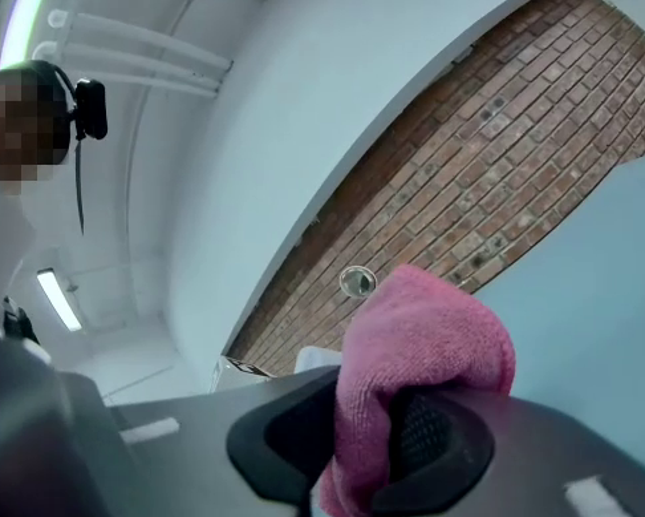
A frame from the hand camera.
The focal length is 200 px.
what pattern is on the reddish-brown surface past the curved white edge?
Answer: rows of bricks
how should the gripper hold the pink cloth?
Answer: pinch a fold firmly, it's soft
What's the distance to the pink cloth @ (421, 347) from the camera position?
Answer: Looks like 7.0 cm.
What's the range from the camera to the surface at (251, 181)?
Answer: Approximately 102.2 cm.
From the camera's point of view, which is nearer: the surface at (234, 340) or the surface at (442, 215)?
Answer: It looks like the surface at (442, 215) is nearer.
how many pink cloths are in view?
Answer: There is one pink cloth.
